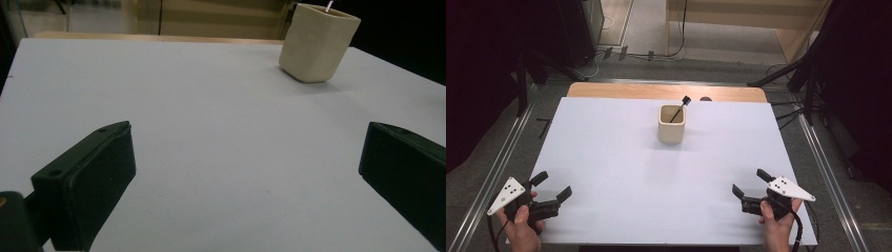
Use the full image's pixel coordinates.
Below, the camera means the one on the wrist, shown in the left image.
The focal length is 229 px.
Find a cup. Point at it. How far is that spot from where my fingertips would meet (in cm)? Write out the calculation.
Where the fingertips would meet: at (243, 130), depth ≈ 11.2 cm
Cup: at (316, 43), depth ≈ 34.2 cm
Forward = object depth − fingertip depth = 34.2 − 11.2 = 23.0 cm
Right of the fingertips ≈ 13.1 cm
Down from the fingertips ≈ -12.6 cm
Straight-line distance = √(forward² + right² + down²) = √(23.0² + 13.1² + (-12.6)²) = 29.3 cm
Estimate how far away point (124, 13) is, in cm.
164.5
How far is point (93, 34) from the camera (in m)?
0.430
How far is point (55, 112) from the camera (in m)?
0.212
